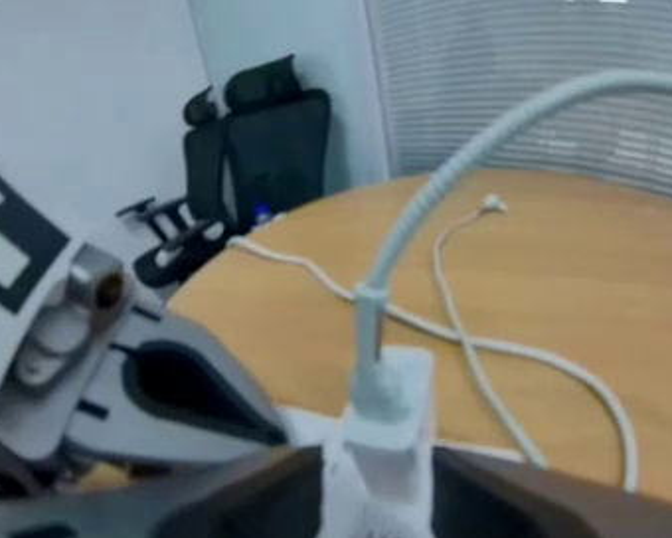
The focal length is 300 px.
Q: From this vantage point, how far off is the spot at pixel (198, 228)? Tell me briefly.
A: The distance between the lens and the spot at pixel (198, 228) is 1137 mm.
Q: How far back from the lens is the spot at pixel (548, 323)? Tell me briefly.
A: The distance between the lens and the spot at pixel (548, 323) is 219 mm.
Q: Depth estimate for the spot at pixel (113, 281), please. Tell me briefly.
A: The spot at pixel (113, 281) sits 125 mm from the camera.
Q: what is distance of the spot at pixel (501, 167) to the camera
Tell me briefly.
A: Along the camera's viewing axis, the spot at pixel (501, 167) is 715 mm out.
